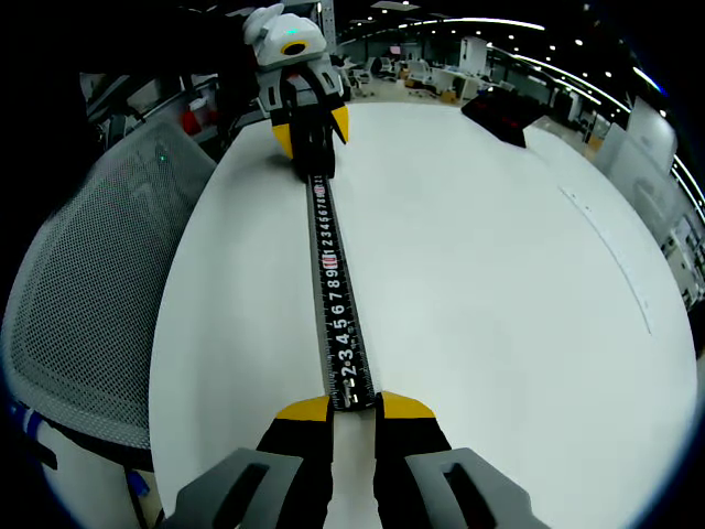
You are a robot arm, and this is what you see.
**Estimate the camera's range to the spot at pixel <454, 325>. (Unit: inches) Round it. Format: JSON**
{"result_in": 6}

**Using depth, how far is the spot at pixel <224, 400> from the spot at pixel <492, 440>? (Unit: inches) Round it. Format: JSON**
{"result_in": 7}

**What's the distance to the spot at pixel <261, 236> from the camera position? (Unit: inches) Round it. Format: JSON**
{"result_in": 8}

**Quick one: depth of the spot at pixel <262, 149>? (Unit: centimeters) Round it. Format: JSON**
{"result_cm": 32}

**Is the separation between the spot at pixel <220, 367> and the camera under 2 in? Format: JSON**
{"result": false}

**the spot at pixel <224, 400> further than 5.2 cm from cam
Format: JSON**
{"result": true}

